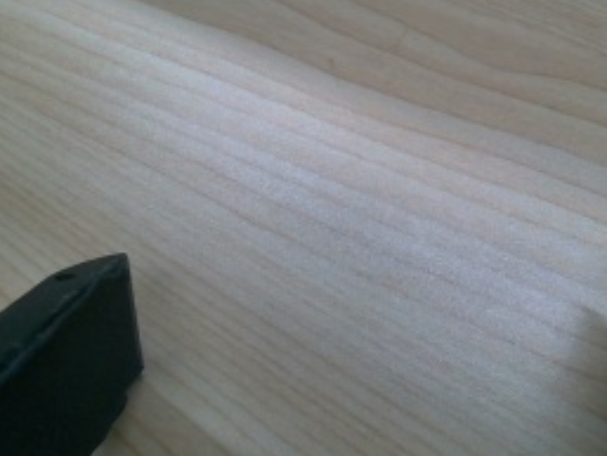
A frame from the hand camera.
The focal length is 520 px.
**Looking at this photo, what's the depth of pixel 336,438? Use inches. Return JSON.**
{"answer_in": 4}

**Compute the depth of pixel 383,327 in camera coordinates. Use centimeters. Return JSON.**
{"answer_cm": 10}

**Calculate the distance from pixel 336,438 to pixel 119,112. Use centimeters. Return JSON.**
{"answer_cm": 9}

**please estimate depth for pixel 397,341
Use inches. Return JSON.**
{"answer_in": 4}

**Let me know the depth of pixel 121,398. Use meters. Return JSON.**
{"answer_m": 0.08}

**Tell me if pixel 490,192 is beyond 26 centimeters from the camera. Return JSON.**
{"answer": false}

